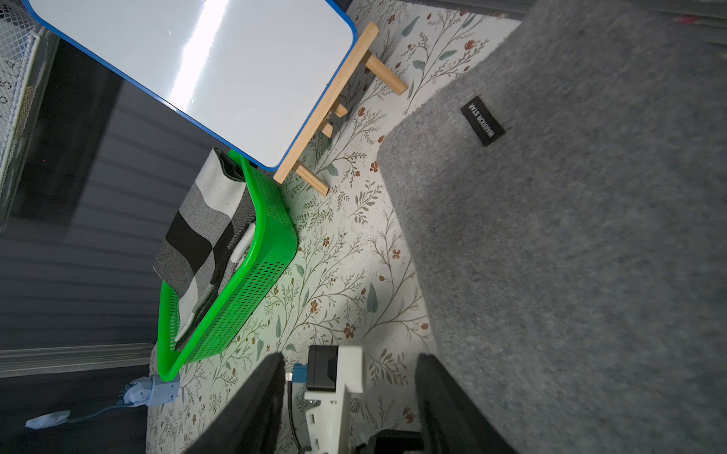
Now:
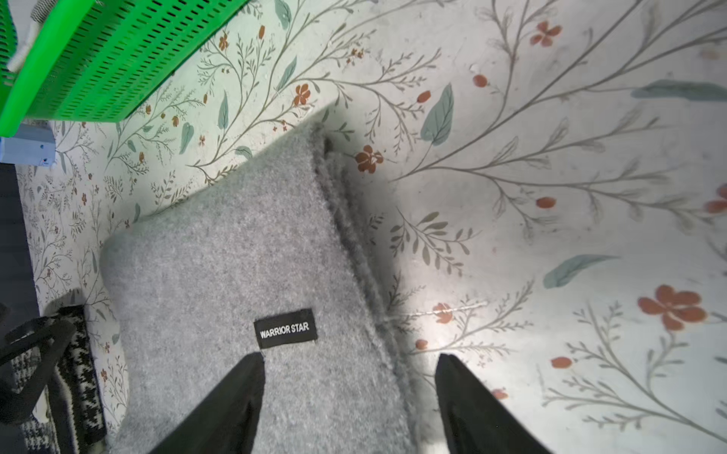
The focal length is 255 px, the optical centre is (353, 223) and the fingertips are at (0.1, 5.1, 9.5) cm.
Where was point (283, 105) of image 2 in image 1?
[306, 314]
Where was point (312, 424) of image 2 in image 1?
out of view
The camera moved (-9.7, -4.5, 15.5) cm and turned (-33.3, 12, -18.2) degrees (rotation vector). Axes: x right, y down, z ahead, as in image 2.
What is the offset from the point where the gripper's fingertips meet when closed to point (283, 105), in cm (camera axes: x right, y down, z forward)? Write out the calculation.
Match in image 1: (306, 314)
Lens distortion: small
With the camera's turn undone = (306, 314) rotated by (33.3, -12, 18.2) degrees = (245, 134)
Parallax in x = 245 - 283 = -38 px
Pixels from centre = 245 - 353 = -108 px
Depth = (focal length × move right - pixels from centre × move ahead) / parallax = (255 × (-9.7) - (-108) × 15.5) / (-38) = (-2473.5 - (-1674)) / (-38) = -799.5 / (-38) = 21.0 cm
Right of the camera ≈ -5.8 cm
Down from the camera ≈ -9.1 cm
From the fingertips = (right, down, depth) - fingertips = (-5.8, -9.1, 21.0) - (0.1, 5.1, 9.5) = (-5.9, -14.2, 11.5) cm
Between the fingers? no
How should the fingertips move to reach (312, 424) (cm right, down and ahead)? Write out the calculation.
Match in image 1: out of view, so can't triangulate
Depth ≈ 16.1 cm
Right of the camera ≈ -2.6 cm
Down from the camera ≈ 11.9 cm
From the fingertips = (right, down, depth) - fingertips = (-2.6, 11.9, 16.1) - (0.1, 5.1, 9.5) = (-2.7, 6.8, 6.6) cm
Between the fingers? no
